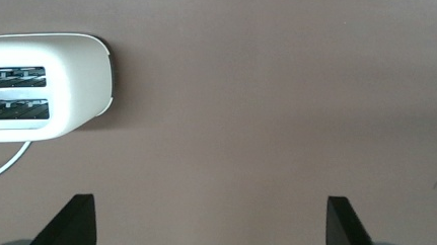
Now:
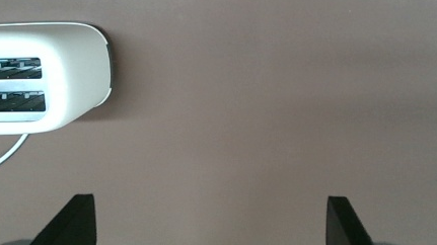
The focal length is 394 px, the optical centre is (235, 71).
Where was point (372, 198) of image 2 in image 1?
[369, 207]
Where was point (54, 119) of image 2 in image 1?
[57, 127]
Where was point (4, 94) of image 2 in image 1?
[8, 103]
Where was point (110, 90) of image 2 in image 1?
[111, 99]
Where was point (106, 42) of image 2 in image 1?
[108, 52]
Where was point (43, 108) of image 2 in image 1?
[46, 116]
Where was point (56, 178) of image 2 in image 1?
[57, 186]
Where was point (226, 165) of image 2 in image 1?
[225, 173]
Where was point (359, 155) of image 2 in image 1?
[355, 163]
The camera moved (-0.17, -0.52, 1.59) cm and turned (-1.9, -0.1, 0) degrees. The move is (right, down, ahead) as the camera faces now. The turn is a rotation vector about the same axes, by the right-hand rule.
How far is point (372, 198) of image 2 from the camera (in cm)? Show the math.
Same point in image 1: (369, 207)
Lens distortion: small
Without the rotation = (369, 207) rotated by (1.9, 0.1, 0) degrees = (368, 193)
Parallax in y = 193 - 198 = -5 px, too small to triangulate
Depth: about 65.3 cm
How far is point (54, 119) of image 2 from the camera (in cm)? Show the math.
Same point in image 1: (57, 127)
Lens distortion: small
Without the rotation = (57, 127) rotated by (1.9, 0.1, 0) degrees = (59, 114)
Parallax in x = 59 - 54 = 5 px, too small to triangulate
Depth: about 49.1 cm
